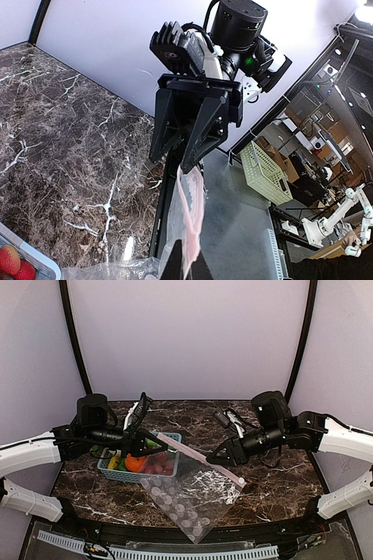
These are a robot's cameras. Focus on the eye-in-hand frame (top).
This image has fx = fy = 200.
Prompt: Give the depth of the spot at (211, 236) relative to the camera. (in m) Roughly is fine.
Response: About 0.49 metres.

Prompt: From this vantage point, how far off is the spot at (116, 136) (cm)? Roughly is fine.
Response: I'd estimate 55 centimetres.

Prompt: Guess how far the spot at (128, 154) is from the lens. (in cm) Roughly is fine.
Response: Depth: 52 centimetres.

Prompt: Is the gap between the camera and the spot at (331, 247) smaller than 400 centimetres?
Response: Yes

